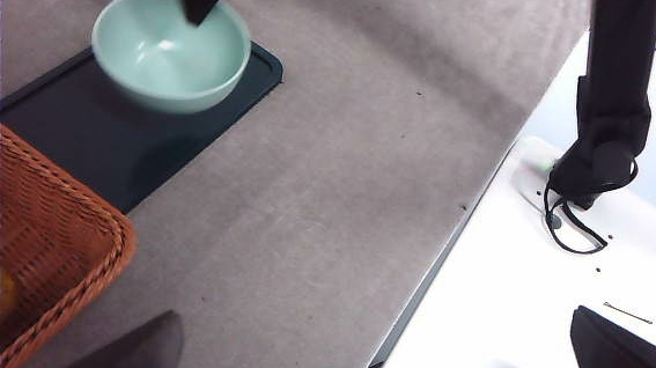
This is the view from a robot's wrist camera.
lateral gap from the jaws to the wicker basket at 65,241 ... Left by 0.252 meters.
the wicker basket at 65,241 ahead of fingertips along the gripper's axis ... 0.279 meters.
